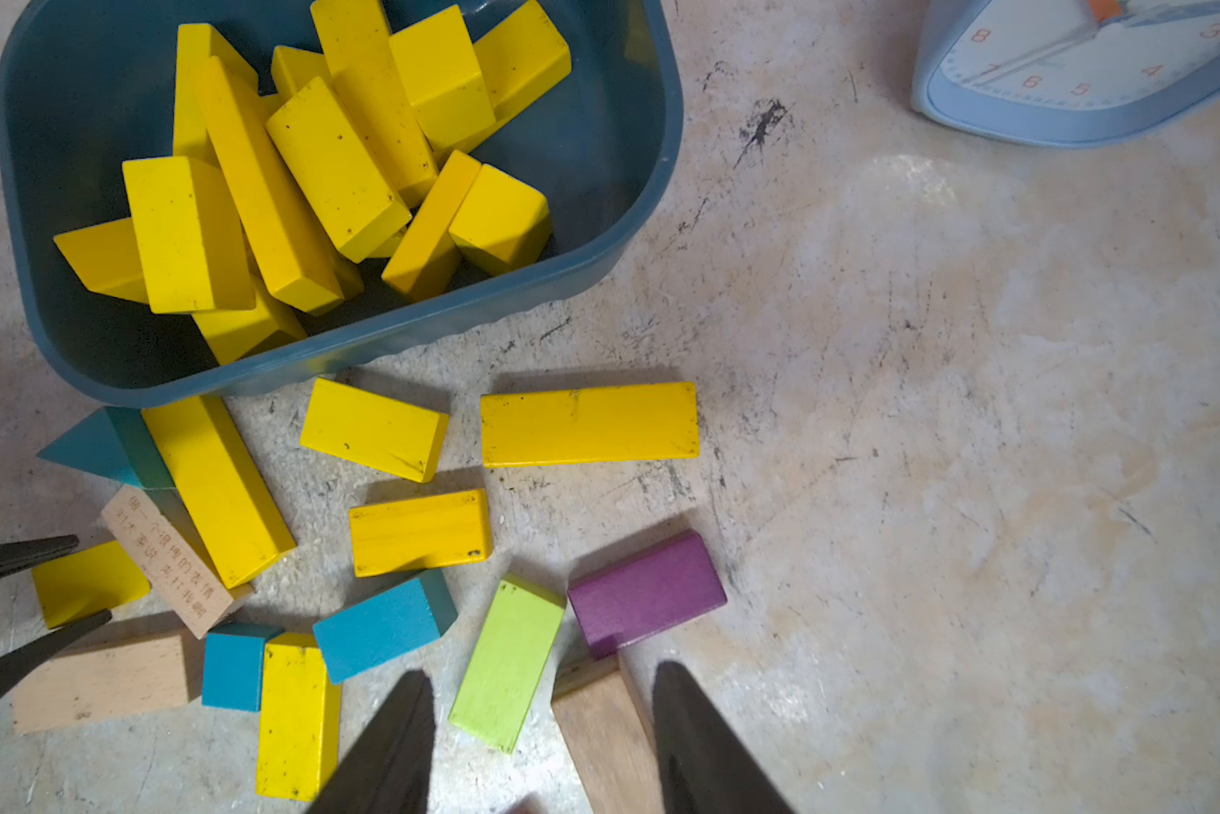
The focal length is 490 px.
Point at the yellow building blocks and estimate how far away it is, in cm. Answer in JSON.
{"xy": [333, 165], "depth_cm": 18.8}
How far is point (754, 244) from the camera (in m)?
0.22
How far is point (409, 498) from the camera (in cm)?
22.7
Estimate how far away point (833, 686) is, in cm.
20.3
